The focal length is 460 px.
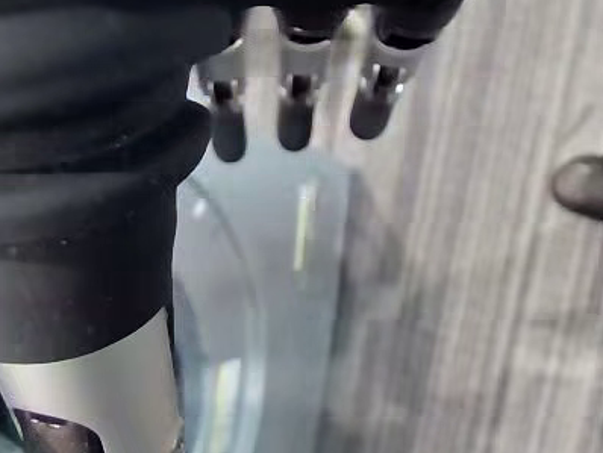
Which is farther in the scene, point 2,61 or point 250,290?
point 250,290

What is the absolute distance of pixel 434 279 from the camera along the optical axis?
0.595 metres

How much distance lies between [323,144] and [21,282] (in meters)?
0.642

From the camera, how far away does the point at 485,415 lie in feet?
1.839

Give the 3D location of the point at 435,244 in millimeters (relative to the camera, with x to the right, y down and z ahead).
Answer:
(171, 24, 595)

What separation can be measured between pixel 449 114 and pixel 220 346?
1.346 feet

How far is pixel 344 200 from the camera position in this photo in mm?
564

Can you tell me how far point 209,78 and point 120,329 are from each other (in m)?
0.099

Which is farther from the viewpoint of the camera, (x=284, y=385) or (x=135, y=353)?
(x=284, y=385)

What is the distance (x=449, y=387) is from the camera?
1.911ft

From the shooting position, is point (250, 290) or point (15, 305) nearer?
point (15, 305)

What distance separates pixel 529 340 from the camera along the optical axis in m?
0.540

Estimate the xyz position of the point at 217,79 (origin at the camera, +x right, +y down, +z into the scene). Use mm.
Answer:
(-28, -48, 149)

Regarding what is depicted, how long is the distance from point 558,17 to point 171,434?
61.6 cm

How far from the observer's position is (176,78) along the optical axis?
0.059 metres

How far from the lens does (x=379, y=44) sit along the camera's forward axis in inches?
4.94

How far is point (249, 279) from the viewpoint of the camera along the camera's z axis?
40.5 cm
